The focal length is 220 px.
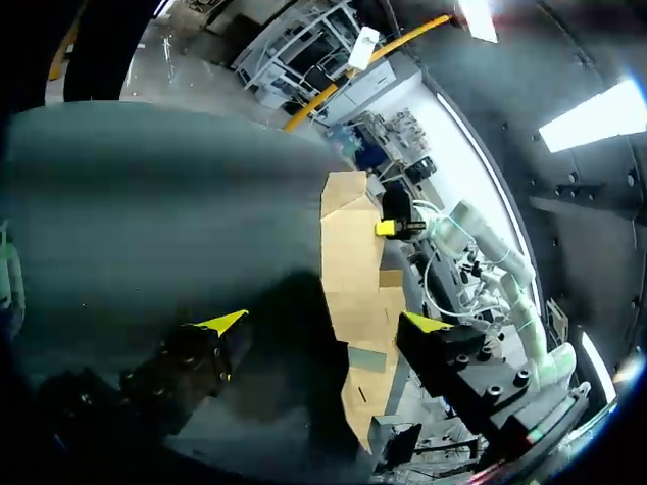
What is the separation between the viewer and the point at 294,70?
225.6cm

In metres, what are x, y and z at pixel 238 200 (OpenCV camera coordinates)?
(-0.123, -0.060, 0.290)

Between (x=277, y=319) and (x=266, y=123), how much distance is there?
8.286 feet

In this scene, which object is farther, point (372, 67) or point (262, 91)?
point (372, 67)

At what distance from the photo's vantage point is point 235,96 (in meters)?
1.95

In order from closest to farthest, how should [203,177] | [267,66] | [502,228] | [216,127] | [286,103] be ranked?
1. [203,177]
2. [216,127]
3. [267,66]
4. [286,103]
5. [502,228]

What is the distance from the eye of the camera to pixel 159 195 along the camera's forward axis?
19.1 centimetres

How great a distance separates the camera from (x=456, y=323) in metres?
1.28

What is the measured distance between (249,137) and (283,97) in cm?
269.5

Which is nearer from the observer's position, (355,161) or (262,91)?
(262,91)

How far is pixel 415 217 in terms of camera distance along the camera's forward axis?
465 mm

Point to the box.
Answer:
(354, 263)

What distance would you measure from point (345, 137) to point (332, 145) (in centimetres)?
28.6

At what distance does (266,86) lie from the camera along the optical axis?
2.24 metres

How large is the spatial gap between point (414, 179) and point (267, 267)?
14.705ft

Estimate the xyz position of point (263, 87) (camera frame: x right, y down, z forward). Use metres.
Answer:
(-0.792, -2.033, 2.219)

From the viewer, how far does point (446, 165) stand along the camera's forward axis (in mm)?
3882

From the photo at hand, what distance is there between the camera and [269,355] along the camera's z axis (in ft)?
0.69
